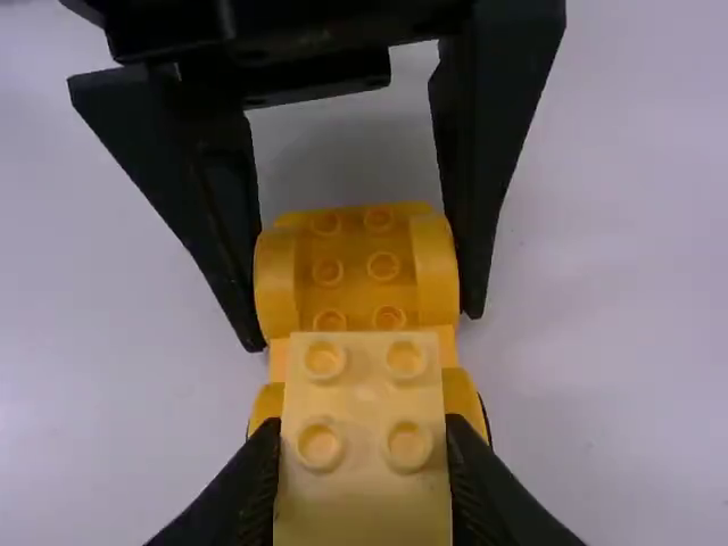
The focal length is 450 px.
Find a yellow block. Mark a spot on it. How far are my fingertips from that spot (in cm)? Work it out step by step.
Where the fingertips would meet: at (368, 441), depth ≈ 9.5 cm
Yellow block: at (362, 482), depth ≈ 8.0 cm
Forward = object depth − fingertip depth = 8.0 − 9.5 = -1.5 cm
Right of the fingertips ≈ -0.1 cm
Down from the fingertips ≈ 0.2 cm
Straight-line distance = √(forward² + right² + down²) = √((-1.5)² + (-0.1)² + 0.2²) = 1.5 cm
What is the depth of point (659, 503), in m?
0.119
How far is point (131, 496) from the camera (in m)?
0.128
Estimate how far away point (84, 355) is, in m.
0.146
